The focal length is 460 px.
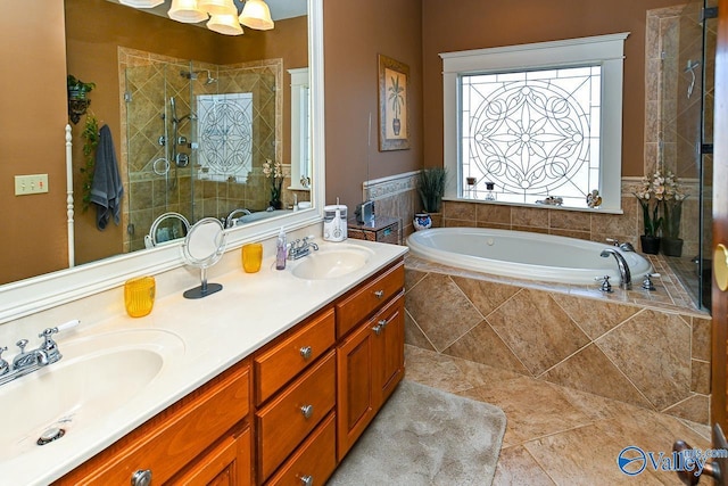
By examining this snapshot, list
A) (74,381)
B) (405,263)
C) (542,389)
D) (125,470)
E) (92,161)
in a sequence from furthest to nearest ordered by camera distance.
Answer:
1. (405,263)
2. (542,389)
3. (92,161)
4. (74,381)
5. (125,470)

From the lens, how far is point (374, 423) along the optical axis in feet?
7.47

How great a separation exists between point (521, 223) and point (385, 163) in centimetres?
137

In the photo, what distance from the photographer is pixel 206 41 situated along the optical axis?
1894 mm

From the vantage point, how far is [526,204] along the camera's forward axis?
403cm

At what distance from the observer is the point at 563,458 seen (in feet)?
6.69

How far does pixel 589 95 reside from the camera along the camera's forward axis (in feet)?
12.3

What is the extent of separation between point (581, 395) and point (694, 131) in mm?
1740

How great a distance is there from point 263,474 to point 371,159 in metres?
2.47

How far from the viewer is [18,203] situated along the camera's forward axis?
4.14 ft

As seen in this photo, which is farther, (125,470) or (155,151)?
(155,151)

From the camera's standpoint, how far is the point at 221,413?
1.19m

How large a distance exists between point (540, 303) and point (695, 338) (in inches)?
28.9

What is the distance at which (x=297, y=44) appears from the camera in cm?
245

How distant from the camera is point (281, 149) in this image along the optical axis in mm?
2385

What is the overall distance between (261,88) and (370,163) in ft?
4.36

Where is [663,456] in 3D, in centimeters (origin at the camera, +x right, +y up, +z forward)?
(132, -94, 203)

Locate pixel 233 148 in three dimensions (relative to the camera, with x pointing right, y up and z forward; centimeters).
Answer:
(-59, 43, 208)

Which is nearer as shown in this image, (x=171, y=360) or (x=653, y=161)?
(x=171, y=360)

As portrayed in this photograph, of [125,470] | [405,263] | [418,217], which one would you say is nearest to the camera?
[125,470]

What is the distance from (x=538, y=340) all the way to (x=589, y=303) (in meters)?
0.37

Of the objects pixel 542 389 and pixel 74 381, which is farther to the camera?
pixel 542 389

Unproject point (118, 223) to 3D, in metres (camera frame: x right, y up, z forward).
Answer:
(-0.83, 0.07, 1.55)
